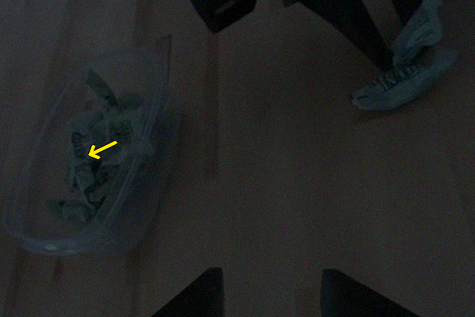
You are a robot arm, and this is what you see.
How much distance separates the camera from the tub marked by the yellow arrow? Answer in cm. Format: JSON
{"estimate_cm": 24.5}
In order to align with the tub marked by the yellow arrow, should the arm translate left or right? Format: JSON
{"estimate": "left"}
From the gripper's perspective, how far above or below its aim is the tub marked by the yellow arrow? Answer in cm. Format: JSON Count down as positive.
{"down_cm": -0.9}
